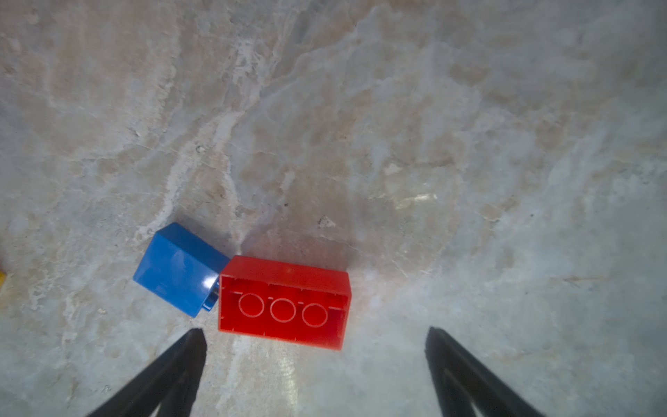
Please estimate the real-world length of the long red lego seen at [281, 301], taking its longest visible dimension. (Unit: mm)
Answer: Approximately 65 millimetres
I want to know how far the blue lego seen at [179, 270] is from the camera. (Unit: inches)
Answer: Approximately 4.9 inches
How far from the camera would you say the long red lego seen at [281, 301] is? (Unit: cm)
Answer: Approximately 12.3 centimetres
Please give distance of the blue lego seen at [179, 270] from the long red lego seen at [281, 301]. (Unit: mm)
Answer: Approximately 56 millimetres
